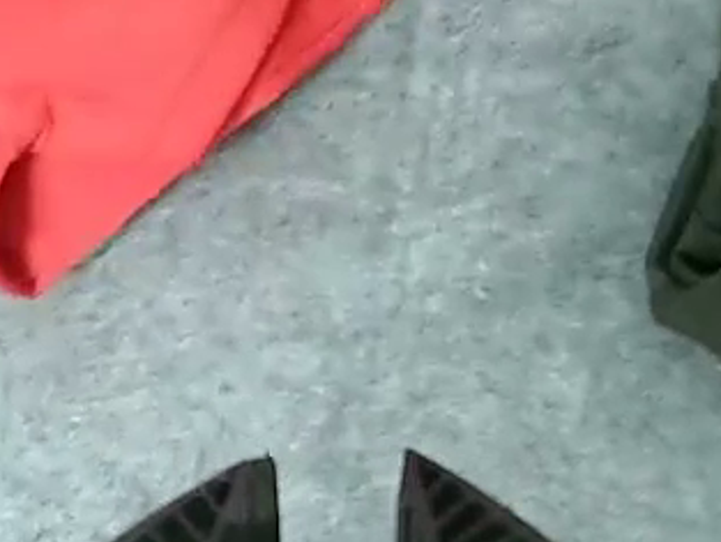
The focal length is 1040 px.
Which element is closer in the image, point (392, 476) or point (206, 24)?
point (206, 24)

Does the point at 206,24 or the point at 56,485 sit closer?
the point at 206,24

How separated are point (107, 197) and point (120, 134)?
1.9 cm

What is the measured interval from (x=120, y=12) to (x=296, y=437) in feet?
0.34

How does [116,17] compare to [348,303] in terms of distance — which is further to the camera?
[348,303]

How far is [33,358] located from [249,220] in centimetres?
6.5

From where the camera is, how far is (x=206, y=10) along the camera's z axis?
8.52 inches

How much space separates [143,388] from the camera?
0.825ft

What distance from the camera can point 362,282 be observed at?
0.796 feet

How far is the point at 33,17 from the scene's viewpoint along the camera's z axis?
0.708 ft

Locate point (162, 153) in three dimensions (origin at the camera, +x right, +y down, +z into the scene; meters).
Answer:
(-0.042, -0.025, 0.222)

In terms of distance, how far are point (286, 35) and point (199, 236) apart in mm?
53

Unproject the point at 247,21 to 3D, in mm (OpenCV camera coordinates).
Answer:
(-24, -52, 219)

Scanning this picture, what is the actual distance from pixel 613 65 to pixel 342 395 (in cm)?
9.7

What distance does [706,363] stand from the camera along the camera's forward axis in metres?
0.23

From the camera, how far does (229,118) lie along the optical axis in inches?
8.76

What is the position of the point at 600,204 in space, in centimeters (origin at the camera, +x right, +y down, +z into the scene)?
(5.4, -1.5, 23.4)

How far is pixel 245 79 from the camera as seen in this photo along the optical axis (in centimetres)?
21.9

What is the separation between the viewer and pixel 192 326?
250 millimetres

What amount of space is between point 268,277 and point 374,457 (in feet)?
0.16

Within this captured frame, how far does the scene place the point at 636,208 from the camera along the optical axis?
0.23m
